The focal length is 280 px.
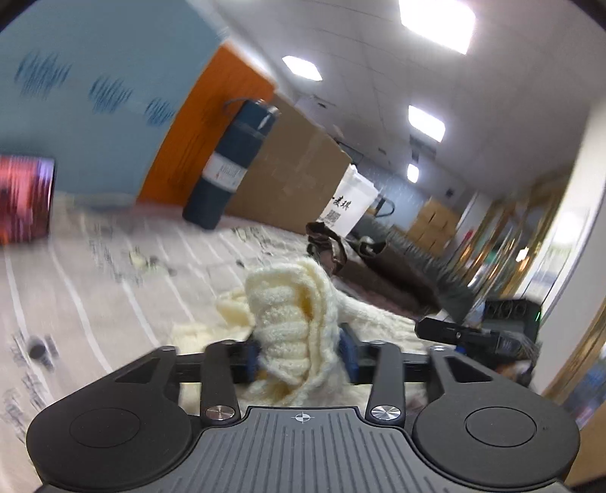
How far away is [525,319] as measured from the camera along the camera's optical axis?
9.57 inches

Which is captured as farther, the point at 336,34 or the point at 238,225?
the point at 336,34

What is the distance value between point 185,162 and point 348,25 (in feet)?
9.962

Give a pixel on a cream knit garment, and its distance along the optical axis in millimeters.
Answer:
[288, 303], 113 millimeters

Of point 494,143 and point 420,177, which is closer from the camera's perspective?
point 494,143

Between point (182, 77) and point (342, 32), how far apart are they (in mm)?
3265

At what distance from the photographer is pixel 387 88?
127.49 inches

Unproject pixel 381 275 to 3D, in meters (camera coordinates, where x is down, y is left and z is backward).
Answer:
(0.024, -0.131, -0.470)

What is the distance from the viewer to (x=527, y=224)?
2574mm

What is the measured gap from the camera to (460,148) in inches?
136.14

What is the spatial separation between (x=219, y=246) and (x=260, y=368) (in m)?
0.329

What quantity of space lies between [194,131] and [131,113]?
0.566ft

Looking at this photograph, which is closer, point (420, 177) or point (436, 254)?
point (436, 254)

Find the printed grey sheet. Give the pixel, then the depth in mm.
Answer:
(95, 288), 172 mm

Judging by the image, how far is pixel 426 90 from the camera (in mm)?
2682

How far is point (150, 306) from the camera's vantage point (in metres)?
0.195

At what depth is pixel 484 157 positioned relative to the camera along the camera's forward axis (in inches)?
124.91

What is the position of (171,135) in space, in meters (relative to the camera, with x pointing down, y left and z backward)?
(-0.193, 0.204, -0.370)

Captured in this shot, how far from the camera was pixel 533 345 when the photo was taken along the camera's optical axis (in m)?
0.219
